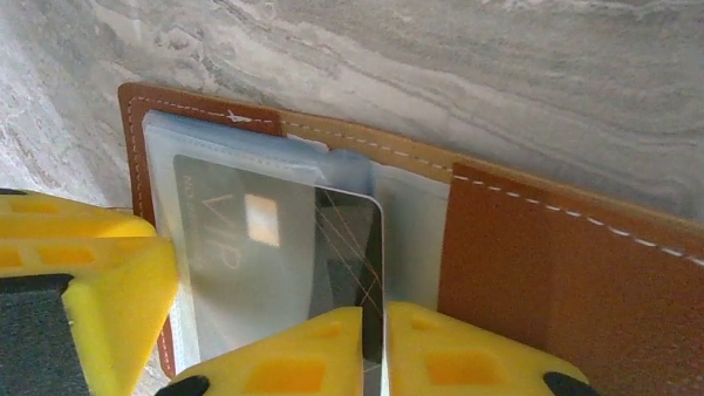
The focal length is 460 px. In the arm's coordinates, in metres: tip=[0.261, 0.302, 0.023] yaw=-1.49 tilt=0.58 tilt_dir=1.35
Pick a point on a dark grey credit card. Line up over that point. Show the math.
Dark grey credit card: at (335, 259)
Spot straight below the gripper: (393, 309)
Offset right in the picture ≈ -0.008 m
Offset up in the picture ≈ 0.014 m
Picture right, in the arm's axes = (cos(yaw), sin(yaw)) = (cos(-1.49), sin(-1.49)) = (0.081, -0.997)
Picture up, in the arm's axes = (-sin(yaw), cos(yaw)) = (0.997, 0.081)
Move = offset right × picture right + offset up × picture up = -0.008 × (0.081, -0.997) + 0.014 × (0.997, 0.081) = (0.013, 0.009) m
Goal = tip + move = (0.261, 0.302) + (0.013, 0.009) = (0.274, 0.311) m
Length of the move = √(0.013² + 0.009²) = 0.016 m
Already lined up (within 0.02 m)? 0.016 < 0.02, so yes
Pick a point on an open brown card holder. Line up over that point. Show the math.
Open brown card holder: at (558, 270)
Spot straight below the gripper: (393, 309)
Offset right in the picture ≈ 0.033 m
Offset up in the picture ≈ 0.020 m
Picture right, in the arm's axes = (cos(yaw), sin(yaw)) = (cos(-1.49), sin(-1.49)) = (0.081, -0.997)
Picture up, in the arm's axes = (-sin(yaw), cos(yaw)) = (0.997, 0.081)
Move = offset right × picture right + offset up × picture up = 0.033 × (0.081, -0.997) + 0.020 × (0.997, 0.081) = (0.023, -0.031) m
Goal = tip + move = (0.261, 0.302) + (0.023, -0.031) = (0.284, 0.271) m
Length of the move = √(0.023² + (-0.031)²) = 0.039 m
Already lined up (within 0.02 m)? 0.039 ≥ 0.02, so no
